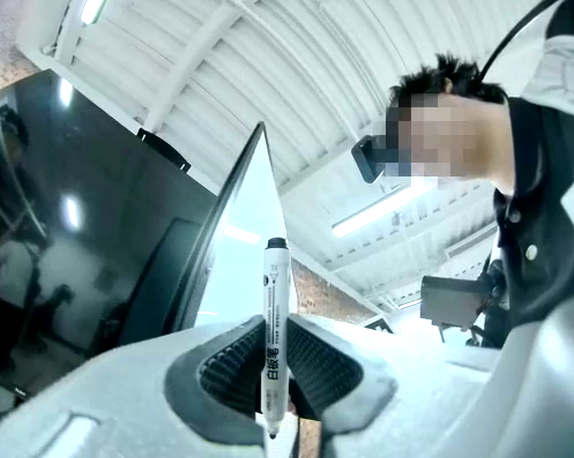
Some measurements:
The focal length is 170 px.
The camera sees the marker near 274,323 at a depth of 0.10 metres.
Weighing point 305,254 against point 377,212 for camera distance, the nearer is point 377,212.
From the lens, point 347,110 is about 1.42 metres away.
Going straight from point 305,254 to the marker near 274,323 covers 2.57 metres.
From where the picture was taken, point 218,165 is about 1.85 metres away.
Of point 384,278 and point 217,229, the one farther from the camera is point 384,278.
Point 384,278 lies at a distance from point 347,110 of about 3.55 metres.
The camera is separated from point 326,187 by 2.01 metres.
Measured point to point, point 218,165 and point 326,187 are 1.27 metres apart.
